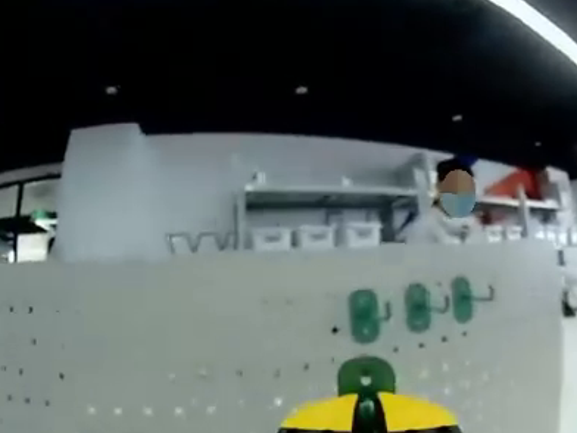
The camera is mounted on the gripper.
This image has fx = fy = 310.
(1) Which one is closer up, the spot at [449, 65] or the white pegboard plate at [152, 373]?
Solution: The white pegboard plate at [152, 373]
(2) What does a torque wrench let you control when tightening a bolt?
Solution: How much torque is applied.
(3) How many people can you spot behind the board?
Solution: Just one.
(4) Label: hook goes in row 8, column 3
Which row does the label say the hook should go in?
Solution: Row 8.
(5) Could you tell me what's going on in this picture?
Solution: A yellow and black gripper faces a pale pegboard with green hooks on it, while a masked person stands behind the board near some shelves.
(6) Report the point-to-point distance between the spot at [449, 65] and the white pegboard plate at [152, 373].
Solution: Roughly 280.0 cm
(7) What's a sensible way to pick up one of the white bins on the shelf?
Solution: Hold it level from both sides.
